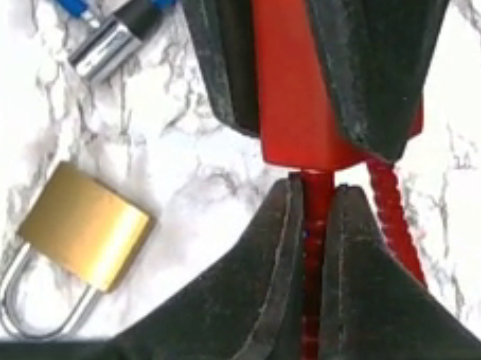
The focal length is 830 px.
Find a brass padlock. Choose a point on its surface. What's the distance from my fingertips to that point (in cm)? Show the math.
Where the fingertips would meet: pixel (321, 208), depth ≈ 14.9 cm
Brass padlock: pixel (81, 225), depth ≈ 47.3 cm
Forward = object depth - fingertip depth = 47.3 - 14.9 = 32.4 cm
Right of the fingertips ≈ -15.1 cm
Down from the fingertips ≈ 5.1 cm
Straight-line distance = √(forward² + right² + down²) = √(32.4² + (-15.1)² + 5.1²) = 36.1 cm
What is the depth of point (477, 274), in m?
0.458
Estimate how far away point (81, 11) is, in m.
0.503
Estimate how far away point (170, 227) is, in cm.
48.4
